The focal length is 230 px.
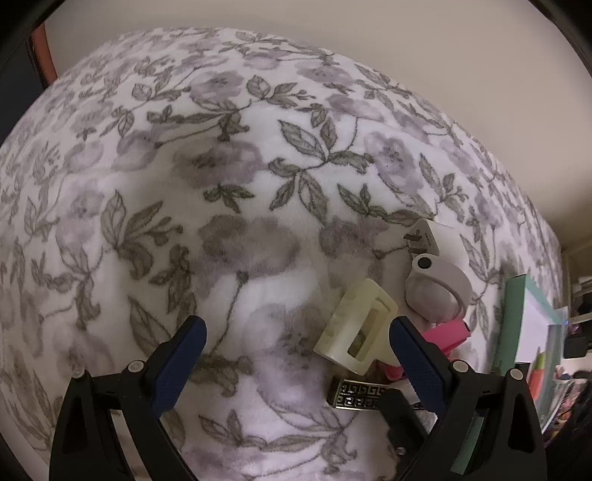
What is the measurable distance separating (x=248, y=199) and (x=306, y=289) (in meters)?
0.076

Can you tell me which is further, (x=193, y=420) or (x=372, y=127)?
(x=372, y=127)

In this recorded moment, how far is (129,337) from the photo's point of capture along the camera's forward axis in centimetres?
11.4

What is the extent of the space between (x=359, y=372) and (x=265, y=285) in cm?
8.0

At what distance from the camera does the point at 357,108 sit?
22.3 cm

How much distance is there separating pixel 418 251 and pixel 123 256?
0.713ft

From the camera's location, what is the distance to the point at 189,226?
148mm

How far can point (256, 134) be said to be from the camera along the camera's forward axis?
185mm

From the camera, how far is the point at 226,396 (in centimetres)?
11.5

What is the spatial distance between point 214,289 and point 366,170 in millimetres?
156

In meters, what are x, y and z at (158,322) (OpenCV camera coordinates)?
(-0.088, 0.051, 0.122)

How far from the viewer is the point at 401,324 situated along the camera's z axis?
0.096 meters

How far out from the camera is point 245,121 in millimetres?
188

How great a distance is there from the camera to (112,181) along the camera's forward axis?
5.75 inches

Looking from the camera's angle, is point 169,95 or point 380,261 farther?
point 169,95

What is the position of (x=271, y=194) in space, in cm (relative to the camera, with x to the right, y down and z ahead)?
(-1.8, -3.4, 16.7)

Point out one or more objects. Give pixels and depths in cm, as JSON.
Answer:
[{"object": "black-and-gold patterned bar", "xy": [358, 396], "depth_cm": 11.6}, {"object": "pink clip", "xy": [448, 334], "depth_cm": 11.1}, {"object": "grey-white round clip", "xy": [440, 289], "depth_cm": 13.4}, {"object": "white charger plug", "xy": [433, 236], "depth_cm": 14.7}, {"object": "floral blanket", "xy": [260, 165], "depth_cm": 17.4}]

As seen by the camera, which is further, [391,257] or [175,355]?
[391,257]
